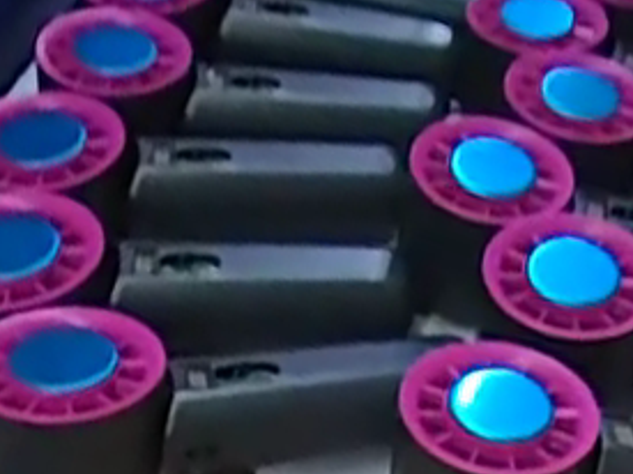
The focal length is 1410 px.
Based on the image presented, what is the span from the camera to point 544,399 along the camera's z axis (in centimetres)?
40.3

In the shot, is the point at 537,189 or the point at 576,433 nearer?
the point at 576,433

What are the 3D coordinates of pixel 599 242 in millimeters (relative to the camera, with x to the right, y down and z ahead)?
(92, 2, 454)

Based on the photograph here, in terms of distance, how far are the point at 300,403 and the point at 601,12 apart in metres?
0.233

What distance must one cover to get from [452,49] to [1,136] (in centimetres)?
19.1

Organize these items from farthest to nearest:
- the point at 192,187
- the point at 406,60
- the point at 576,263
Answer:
the point at 406,60 → the point at 192,187 → the point at 576,263

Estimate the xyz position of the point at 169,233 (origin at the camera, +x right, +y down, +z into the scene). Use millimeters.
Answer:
(-51, -1, 500)

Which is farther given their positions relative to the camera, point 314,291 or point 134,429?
point 314,291

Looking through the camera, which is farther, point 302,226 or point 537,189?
point 302,226

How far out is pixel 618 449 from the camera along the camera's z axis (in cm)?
40.7

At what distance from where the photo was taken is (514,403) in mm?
400

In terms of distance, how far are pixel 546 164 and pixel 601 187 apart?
2.4 cm

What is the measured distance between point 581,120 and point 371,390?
5.35 inches

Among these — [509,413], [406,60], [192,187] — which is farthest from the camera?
[406,60]

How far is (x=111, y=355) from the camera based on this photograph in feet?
1.385

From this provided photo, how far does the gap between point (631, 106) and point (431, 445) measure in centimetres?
18.2

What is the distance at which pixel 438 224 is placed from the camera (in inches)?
18.73

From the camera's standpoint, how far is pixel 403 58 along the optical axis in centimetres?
61.1

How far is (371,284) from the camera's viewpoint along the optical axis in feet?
1.587

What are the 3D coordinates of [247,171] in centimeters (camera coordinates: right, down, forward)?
(-2.5, -2.4, 51.6)

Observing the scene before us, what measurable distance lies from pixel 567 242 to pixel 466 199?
4.3cm

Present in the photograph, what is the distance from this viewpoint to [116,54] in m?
0.543

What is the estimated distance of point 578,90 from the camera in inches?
20.01
